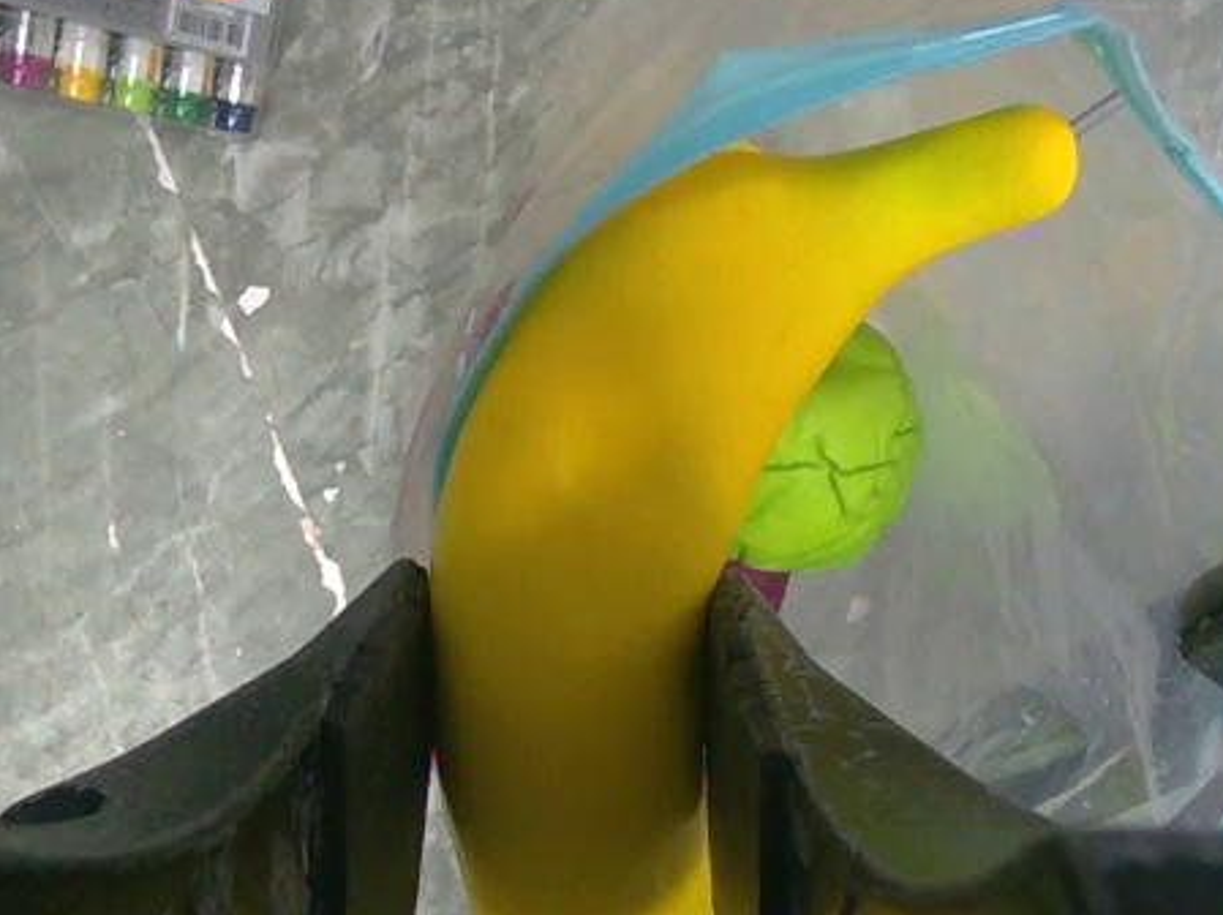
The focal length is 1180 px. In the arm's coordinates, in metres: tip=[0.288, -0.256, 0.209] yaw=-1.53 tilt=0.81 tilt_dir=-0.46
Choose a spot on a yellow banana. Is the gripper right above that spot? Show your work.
Yellow banana: pixel (690, 317)
Where the gripper would land: (578, 583)
Offset right in the picture ~ 0.002 m
Offset up in the picture ~ 0.036 m
Picture right, in the arm's axes = (cos(yaw), sin(yaw)) = (cos(-1.53), sin(-1.53)) = (0.041, -0.999)
Picture up, in the arm's axes = (-sin(yaw), cos(yaw)) = (0.999, 0.041)
Move = offset right * picture right + offset up * picture up = 0.002 * (0.041, -0.999) + 0.036 * (0.999, 0.041) = (0.036, -0.001) m
New position = tip + move = (0.288, -0.256) + (0.036, -0.001) = (0.324, -0.257) m
Length of the move = sqrt(0.036**2 + (-0.001)**2) = 0.036 m
Lined up (within 0.02 m)? 0.036 >= 0.02, so no
